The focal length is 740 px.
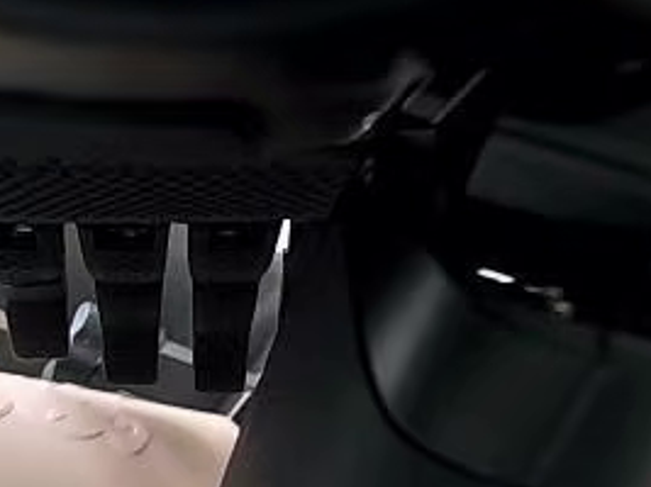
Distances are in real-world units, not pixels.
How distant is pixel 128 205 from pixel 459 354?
4.3cm

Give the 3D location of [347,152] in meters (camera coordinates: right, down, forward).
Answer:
(0.002, -0.008, 0.069)

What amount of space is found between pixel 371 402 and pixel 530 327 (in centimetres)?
1.4

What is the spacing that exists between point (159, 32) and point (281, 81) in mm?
10

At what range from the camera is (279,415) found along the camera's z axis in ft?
0.228

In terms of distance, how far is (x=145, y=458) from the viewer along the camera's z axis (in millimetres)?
153

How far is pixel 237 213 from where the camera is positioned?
82 mm

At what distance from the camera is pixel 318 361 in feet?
0.218

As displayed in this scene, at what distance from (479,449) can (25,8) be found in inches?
1.83

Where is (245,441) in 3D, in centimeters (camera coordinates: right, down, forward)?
(-0.8, 2.0, 7.4)

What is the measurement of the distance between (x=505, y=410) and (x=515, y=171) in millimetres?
19

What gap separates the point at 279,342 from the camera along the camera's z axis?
74 millimetres

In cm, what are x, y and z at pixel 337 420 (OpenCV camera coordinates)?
(0.1, 1.5, 6.4)

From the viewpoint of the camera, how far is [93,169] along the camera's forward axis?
0.072 meters

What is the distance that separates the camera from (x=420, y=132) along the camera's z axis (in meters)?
0.069

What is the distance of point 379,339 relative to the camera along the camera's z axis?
0.062m

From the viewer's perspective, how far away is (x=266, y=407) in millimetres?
72
